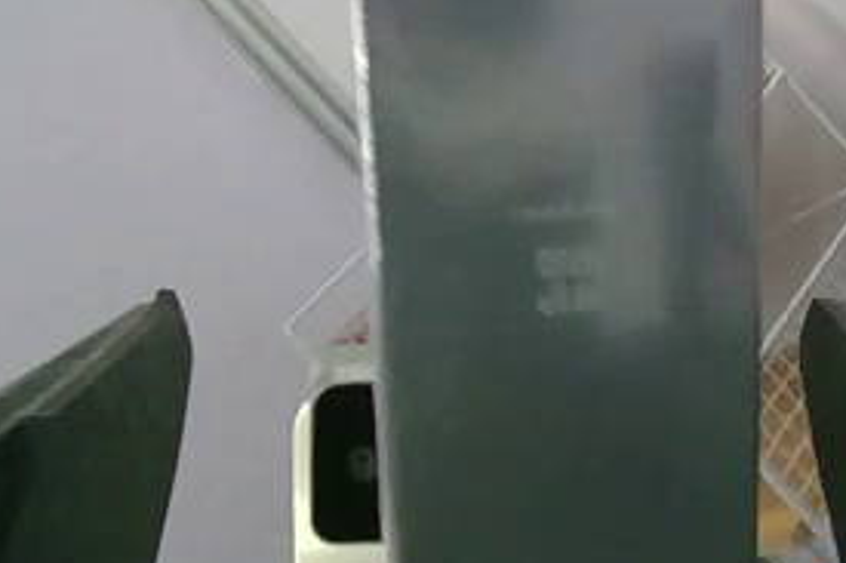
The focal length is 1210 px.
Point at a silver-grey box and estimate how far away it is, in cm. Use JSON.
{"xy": [561, 7], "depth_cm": 11.2}
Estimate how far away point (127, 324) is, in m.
0.137
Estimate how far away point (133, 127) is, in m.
0.916
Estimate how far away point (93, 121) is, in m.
0.902
